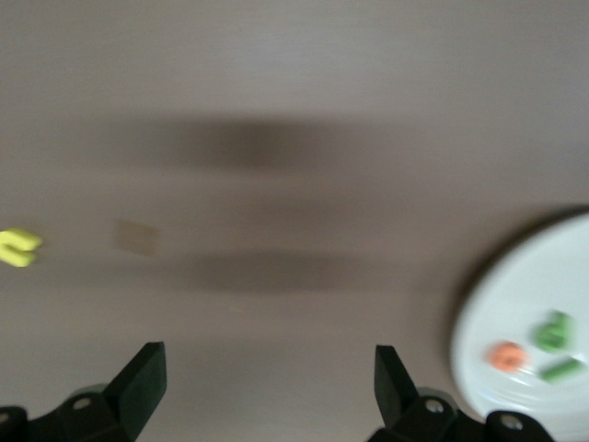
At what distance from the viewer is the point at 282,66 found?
0.216 m

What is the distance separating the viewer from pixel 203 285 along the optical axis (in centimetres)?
26.6

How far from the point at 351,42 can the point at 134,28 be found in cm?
12.8

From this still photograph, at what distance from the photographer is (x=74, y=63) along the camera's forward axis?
8.39 inches

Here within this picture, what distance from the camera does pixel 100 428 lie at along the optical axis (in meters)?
0.094

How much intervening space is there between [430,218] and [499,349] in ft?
0.410

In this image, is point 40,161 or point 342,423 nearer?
point 40,161

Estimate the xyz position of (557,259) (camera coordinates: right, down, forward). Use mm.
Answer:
(188, 27, 255)

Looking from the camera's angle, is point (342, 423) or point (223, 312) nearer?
point (223, 312)

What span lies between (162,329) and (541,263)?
289mm

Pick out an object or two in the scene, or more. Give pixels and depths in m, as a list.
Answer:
- green bar (561, 370): 0.286 m
- beige plate (515, 304): 0.267 m

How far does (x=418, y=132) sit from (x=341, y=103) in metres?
0.053

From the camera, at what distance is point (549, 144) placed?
9.19 inches

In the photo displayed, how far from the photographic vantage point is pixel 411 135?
23.1cm

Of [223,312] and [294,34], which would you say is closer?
[294,34]

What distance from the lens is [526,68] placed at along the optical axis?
21.8cm

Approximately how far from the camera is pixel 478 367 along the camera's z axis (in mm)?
280

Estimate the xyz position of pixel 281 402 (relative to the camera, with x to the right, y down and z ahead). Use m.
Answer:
(-0.013, 0.155, 0.305)
